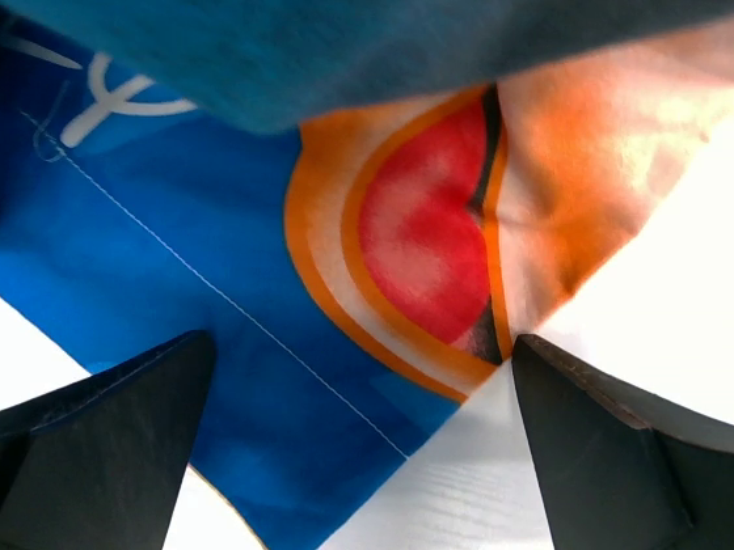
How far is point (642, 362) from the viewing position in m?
0.15

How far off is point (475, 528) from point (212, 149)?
13.6 cm

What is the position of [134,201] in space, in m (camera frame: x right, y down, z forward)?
(-0.068, -0.021, 0.150)

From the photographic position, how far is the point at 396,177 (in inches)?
5.79

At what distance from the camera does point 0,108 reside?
0.484 ft

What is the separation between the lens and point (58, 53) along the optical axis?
0.484 feet

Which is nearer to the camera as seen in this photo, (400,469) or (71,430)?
(71,430)

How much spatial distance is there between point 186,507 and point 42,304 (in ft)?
0.24

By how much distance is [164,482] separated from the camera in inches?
4.67

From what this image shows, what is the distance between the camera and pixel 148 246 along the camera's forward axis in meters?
0.15

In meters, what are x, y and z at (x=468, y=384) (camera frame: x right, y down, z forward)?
(0.030, 0.032, 0.150)

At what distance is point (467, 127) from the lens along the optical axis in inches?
5.72

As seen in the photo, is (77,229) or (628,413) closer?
(628,413)

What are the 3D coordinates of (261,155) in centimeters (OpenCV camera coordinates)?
(-3.0, -3.5, 14.9)

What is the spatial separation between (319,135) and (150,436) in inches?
3.55

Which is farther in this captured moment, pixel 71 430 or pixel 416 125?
pixel 416 125

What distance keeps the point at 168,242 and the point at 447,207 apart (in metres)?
0.08

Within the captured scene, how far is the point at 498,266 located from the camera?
14.7cm

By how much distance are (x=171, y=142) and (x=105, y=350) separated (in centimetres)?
6.4

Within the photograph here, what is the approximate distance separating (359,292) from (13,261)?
0.10m

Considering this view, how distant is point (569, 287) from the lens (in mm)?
146
